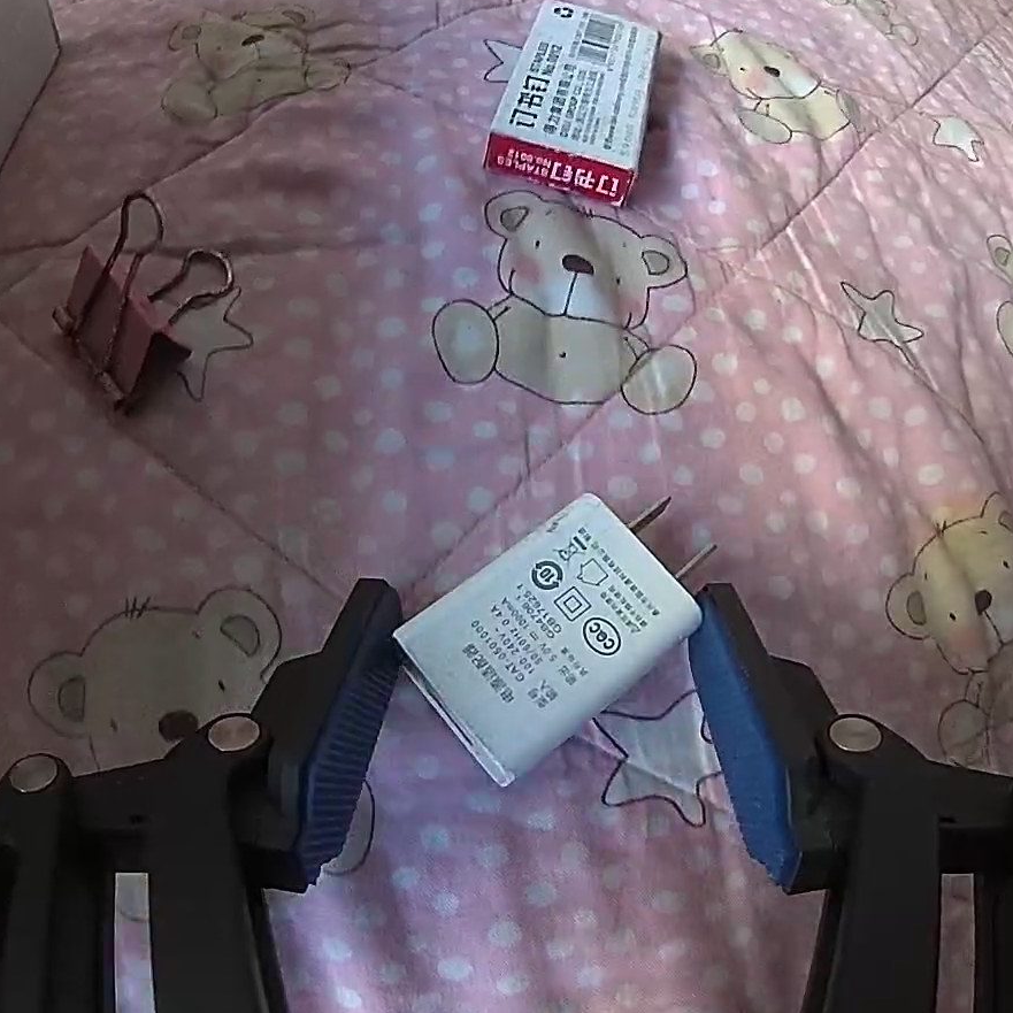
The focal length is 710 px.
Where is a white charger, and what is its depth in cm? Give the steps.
Location: (554, 629)
Opposite edges: (508, 548), (624, 691)
Apparent size = sqrt((624 - 508)^2 + (691 - 548)^2) = 184 px
True size ≈ 3.0 cm
Distance from the camera = focal length * true size / apparent size = 710 * 3.0 / 184 = 11.6 cm
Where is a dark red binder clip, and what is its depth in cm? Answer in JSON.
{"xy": [107, 317], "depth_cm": 12.7}
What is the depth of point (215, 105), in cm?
16.9
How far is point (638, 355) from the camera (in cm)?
15.7
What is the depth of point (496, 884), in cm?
10.5
